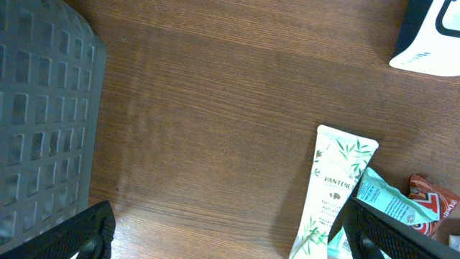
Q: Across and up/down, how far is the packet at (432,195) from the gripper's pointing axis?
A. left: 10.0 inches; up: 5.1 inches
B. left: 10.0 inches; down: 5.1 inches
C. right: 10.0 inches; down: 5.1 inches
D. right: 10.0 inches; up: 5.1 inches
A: C. right: 10.0 inches; down: 5.1 inches
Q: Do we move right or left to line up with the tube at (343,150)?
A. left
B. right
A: B. right
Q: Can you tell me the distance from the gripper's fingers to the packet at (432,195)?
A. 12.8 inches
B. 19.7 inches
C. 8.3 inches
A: A. 12.8 inches
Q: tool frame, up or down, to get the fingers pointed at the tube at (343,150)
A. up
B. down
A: B. down
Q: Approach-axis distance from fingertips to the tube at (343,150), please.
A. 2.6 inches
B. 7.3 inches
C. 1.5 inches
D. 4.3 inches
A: B. 7.3 inches
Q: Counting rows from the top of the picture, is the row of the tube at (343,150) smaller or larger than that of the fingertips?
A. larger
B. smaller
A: B. smaller
